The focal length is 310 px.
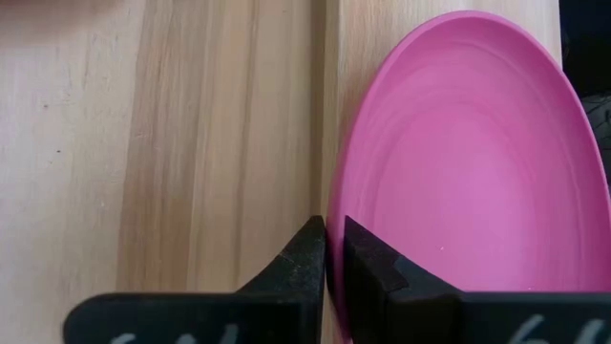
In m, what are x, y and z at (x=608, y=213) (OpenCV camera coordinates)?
(0.181, 0.023, 0.182)

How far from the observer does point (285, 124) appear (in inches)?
6.35

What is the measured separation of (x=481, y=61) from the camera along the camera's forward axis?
0.546ft

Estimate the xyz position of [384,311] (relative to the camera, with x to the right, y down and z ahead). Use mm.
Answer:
(16, 28, 62)

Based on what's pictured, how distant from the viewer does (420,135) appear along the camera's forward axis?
0.154 m

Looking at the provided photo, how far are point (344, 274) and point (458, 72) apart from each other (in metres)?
0.129

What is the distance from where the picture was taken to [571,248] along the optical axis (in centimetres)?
18.5

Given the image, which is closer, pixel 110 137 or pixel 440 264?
pixel 110 137

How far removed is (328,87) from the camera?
6.03 inches

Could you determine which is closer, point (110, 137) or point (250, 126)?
point (110, 137)

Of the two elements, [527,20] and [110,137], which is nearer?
[110,137]

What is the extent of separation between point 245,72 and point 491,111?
13.8cm

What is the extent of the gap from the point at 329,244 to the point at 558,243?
0.173 m

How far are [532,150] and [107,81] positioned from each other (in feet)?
0.756

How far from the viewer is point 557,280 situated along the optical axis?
180 mm

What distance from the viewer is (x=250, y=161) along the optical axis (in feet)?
0.512

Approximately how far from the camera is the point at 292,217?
6.42 inches

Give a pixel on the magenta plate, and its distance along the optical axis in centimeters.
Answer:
(459, 153), 16.5 centimeters
